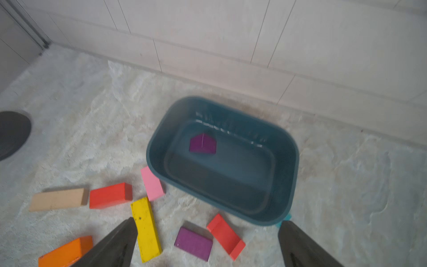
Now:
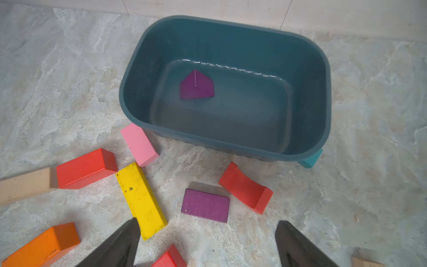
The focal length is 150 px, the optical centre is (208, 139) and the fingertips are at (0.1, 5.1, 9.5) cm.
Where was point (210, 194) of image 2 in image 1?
[198, 235]
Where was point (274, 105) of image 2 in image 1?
[259, 170]
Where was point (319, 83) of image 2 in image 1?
[292, 166]
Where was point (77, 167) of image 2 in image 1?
[105, 195]
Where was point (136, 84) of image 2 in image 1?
[159, 140]
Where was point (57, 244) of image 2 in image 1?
[79, 252]
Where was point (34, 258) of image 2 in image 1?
[62, 260]
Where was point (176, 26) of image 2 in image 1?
[195, 102]
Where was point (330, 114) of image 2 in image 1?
[293, 194]
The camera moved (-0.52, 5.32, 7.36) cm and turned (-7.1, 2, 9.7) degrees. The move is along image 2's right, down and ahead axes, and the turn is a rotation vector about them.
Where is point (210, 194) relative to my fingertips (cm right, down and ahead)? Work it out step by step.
Same point in image 1: (198, 235)
Lens distortion: small, but non-square pixels can throw off triangulation
Estimated depth ≈ 19.6 cm
Right of the camera ≈ 0.3 cm
Down from the camera ≈ 6.8 cm
From the fingertips = (right, down, depth) - fingertips = (0.3, 6.8, 19.6) - (0.1, 5.1, 9.5) = (0.2, 1.7, 10.1) cm
Is that point where the fingertips would close? no
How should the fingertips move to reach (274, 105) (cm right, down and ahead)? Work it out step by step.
Same point in image 1: (259, 170)
Lens distortion: small, but non-square pixels can throw off triangulation
Estimated depth ≈ 24.3 cm
Right of the camera ≈ 10.7 cm
Down from the camera ≈ -5.1 cm
From the fingertips = (right, down, depth) - fingertips = (10.7, -5.1, 24.3) - (0.1, 5.1, 9.5) = (10.6, -10.2, 14.8) cm
Is that point where the fingertips would close? no
